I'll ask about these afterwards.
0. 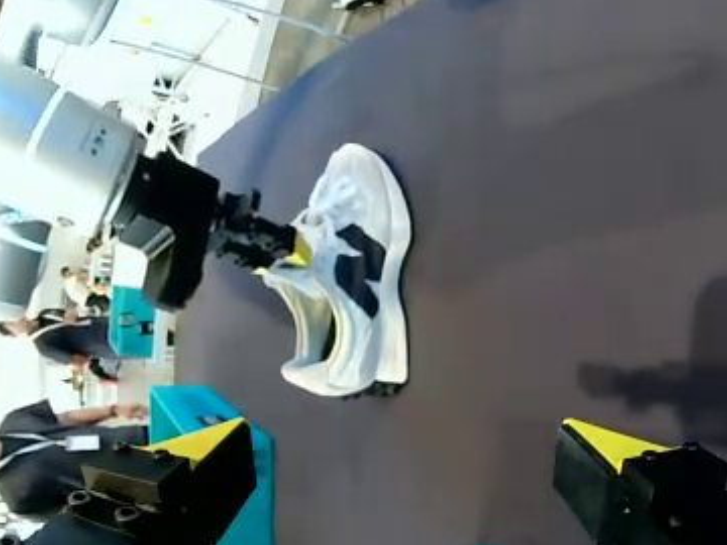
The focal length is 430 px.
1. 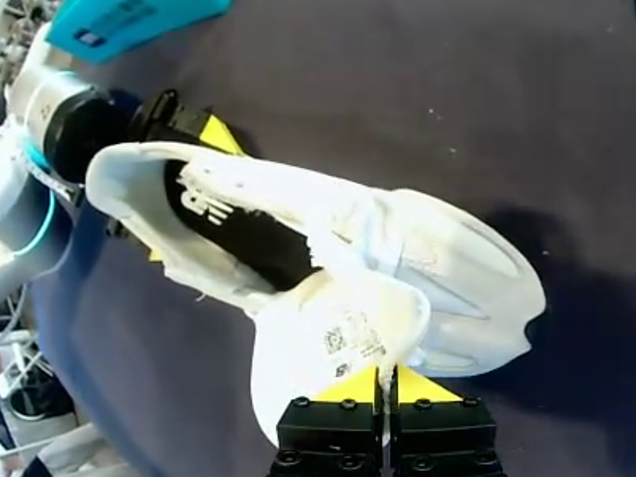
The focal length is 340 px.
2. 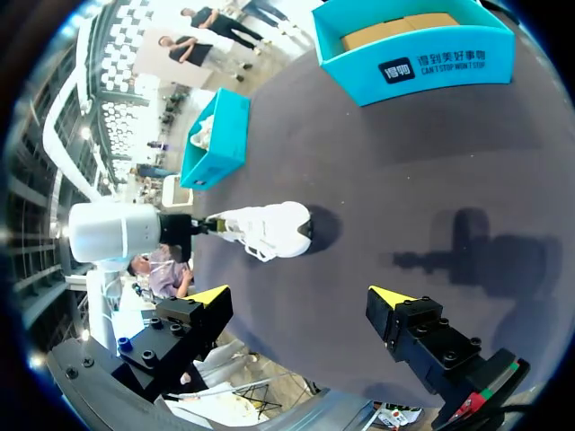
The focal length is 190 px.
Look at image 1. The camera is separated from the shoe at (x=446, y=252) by 13.7 cm.
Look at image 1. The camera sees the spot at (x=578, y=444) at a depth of 14.7 cm.
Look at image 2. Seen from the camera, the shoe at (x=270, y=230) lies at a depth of 33.2 cm.
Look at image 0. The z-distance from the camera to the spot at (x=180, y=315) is 115.5 cm.
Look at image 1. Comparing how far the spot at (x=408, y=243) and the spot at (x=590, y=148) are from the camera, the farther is the spot at (x=590, y=148).
